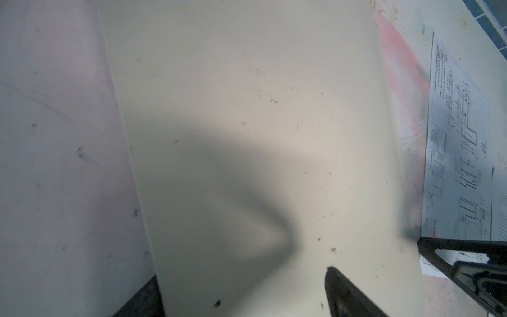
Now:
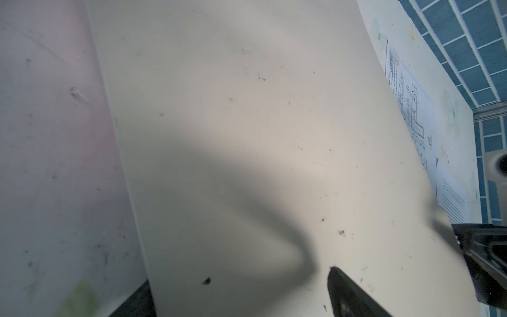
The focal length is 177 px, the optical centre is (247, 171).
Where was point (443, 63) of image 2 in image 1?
[501, 49]
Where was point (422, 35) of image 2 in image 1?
[476, 18]
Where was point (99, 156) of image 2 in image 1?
[109, 220]
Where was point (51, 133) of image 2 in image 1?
[59, 201]
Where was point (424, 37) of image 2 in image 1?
[479, 20]
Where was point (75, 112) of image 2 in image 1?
[84, 174]
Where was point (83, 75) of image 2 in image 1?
[91, 131]
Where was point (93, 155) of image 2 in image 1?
[103, 220]
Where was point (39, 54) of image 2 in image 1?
[45, 115]
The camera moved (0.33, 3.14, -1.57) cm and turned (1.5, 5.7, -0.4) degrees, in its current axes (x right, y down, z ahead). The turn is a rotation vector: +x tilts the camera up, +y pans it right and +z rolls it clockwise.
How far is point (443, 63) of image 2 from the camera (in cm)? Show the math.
In image 1: (501, 49)
Lens distortion: small, but non-square pixels can throw off triangulation
Depth ≈ 47.5 cm
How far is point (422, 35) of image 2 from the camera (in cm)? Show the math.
In image 1: (476, 18)
Lens distortion: small, but non-square pixels can throw off triangulation
Depth ≈ 41.4 cm
